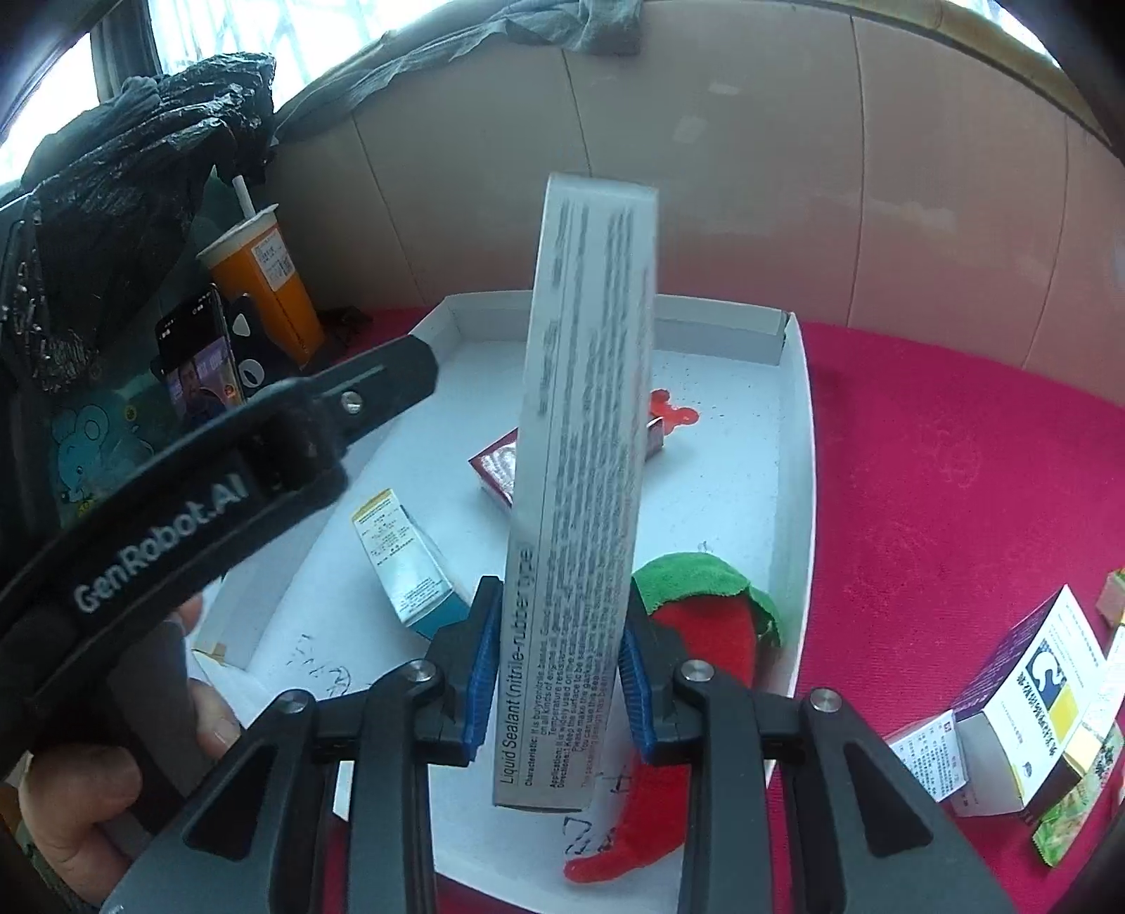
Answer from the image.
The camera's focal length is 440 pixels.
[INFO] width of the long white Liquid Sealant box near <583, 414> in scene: 2.6 cm
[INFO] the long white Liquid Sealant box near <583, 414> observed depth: 8.9 cm
